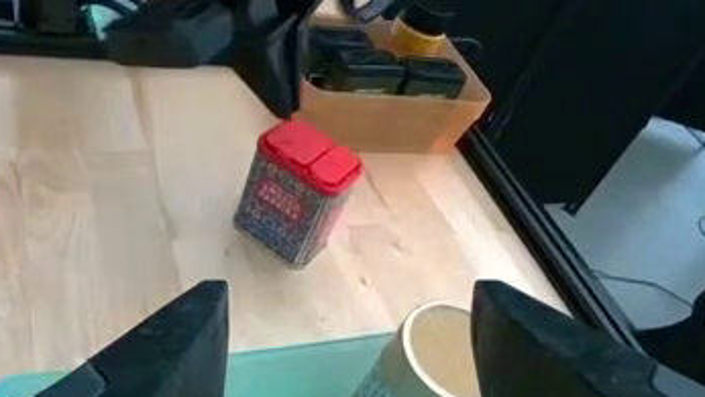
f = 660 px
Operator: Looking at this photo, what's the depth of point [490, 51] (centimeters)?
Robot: 153.5 centimeters or so.
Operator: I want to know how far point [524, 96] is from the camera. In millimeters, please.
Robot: That's 1653 millimeters.
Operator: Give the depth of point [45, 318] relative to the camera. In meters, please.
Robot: 0.372 meters or so.
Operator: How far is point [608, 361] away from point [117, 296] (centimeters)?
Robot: Best guess: 36.9 centimeters.
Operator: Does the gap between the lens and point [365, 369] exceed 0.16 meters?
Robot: Yes.
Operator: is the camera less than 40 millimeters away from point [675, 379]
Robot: No.
